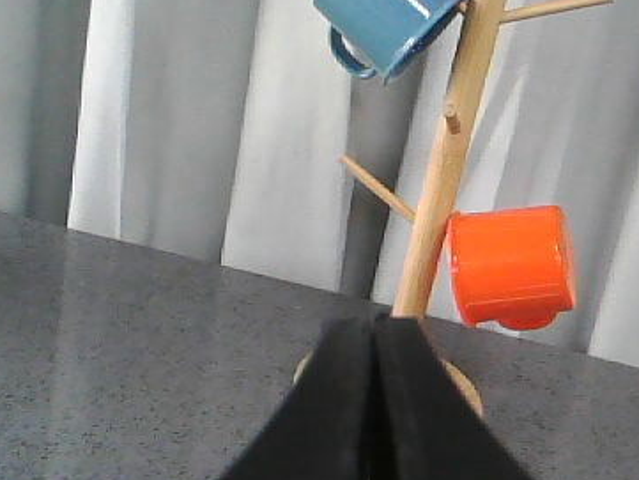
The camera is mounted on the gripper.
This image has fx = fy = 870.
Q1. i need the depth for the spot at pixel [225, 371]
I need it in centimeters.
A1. Roughly 61 cm from the viewpoint.

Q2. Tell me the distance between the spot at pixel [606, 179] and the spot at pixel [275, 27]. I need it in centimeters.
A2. Somewhere around 28 cm.

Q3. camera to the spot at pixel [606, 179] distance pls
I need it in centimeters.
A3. Depth: 67 cm.

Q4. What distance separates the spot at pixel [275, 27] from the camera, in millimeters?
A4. 660 mm.

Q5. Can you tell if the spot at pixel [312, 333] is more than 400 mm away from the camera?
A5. Yes

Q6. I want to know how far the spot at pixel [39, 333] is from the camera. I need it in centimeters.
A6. 61 cm, roughly.

